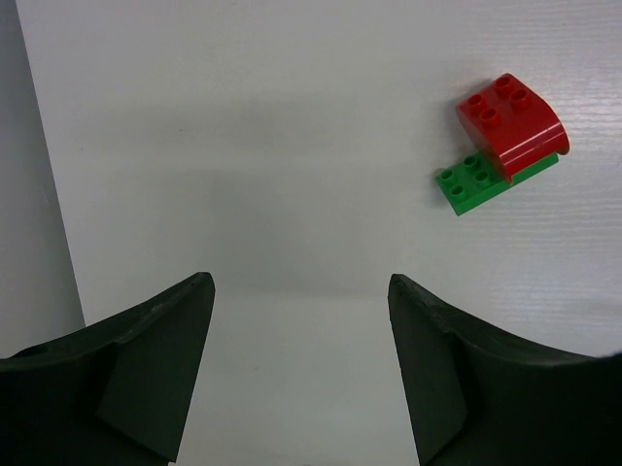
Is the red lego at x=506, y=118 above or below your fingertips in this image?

above

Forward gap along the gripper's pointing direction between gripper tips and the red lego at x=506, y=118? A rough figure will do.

0.09 metres

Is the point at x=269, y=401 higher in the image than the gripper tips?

no

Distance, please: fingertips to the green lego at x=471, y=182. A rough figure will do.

0.14 metres

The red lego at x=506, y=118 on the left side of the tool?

no

